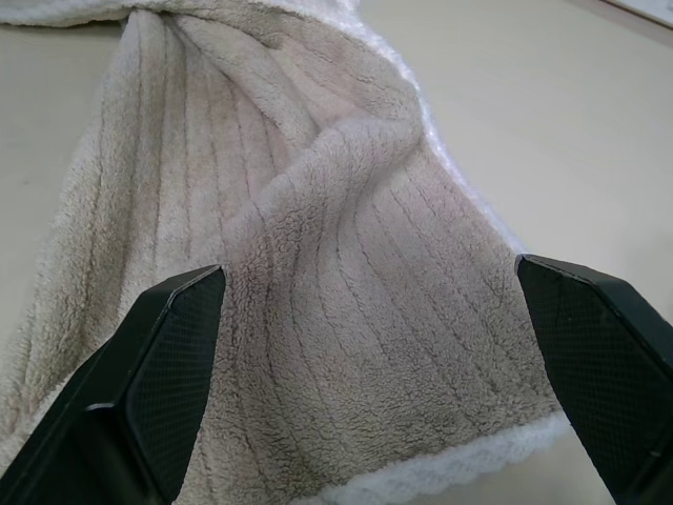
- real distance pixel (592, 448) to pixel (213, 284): 3 inches
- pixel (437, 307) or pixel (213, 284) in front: Pixel (213, 284)
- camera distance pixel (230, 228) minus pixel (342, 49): -3 inches
